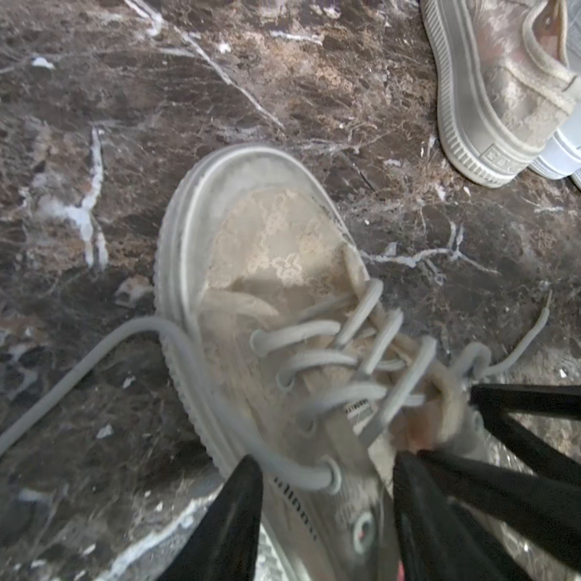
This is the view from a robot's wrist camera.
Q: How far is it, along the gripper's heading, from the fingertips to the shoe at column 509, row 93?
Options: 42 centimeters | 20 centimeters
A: 20 centimeters
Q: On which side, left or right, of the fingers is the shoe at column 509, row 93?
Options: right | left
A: right
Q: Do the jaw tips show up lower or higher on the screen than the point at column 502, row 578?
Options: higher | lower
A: higher
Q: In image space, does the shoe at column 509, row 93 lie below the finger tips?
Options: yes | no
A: no
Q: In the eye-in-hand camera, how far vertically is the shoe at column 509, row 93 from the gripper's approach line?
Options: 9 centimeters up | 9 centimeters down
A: 9 centimeters up
